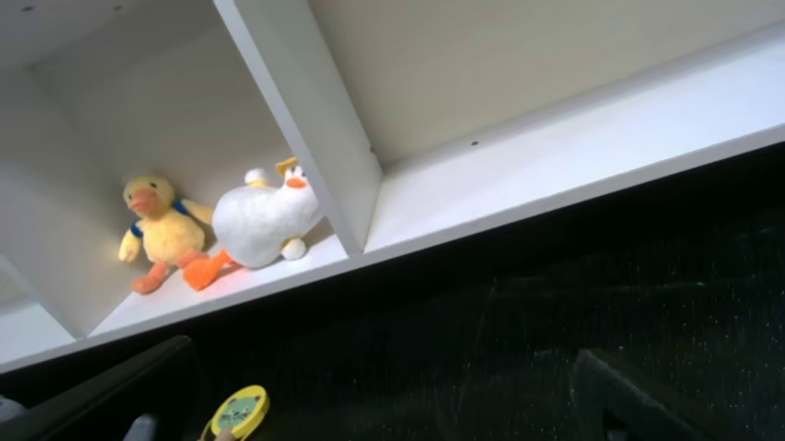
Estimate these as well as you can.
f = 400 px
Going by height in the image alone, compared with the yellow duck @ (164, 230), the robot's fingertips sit lower.
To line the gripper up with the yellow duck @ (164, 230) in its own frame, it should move 10.4 inches to the left and 5.9 inches down.
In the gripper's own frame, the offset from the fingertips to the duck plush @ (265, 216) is 4.5 inches to the left, 3.4 inches down and 9.4 inches forward.
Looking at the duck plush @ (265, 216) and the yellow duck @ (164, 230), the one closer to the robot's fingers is the duck plush.
